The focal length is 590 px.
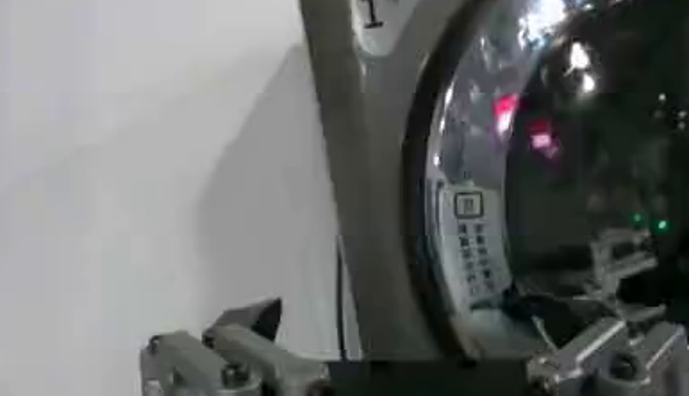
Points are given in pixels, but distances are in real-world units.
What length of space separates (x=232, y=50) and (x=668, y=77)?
77.6 cm

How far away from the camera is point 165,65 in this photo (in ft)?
3.608

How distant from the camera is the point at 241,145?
1.077 meters

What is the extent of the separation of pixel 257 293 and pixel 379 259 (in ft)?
1.834

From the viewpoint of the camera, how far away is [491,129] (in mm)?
516

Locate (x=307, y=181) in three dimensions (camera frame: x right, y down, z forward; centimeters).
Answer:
(-6.4, -3.1, 106.4)

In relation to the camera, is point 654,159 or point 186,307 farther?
point 186,307

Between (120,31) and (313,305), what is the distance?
0.620m

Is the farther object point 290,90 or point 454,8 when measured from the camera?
point 290,90

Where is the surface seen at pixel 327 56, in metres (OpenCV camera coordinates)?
(-0.015, -0.132, 0.543)

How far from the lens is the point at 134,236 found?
108.5cm

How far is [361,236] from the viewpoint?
0.541m

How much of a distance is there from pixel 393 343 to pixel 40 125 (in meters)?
0.876

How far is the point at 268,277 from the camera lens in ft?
3.465

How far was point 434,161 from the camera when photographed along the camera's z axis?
523 mm

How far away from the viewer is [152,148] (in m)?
1.092

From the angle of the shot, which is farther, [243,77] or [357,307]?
[243,77]

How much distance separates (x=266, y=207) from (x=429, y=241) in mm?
583

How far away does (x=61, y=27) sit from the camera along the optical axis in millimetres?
1126

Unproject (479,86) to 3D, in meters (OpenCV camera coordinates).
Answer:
(0.122, -0.101, 0.520)

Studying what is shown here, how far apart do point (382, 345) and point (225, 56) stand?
0.718 meters
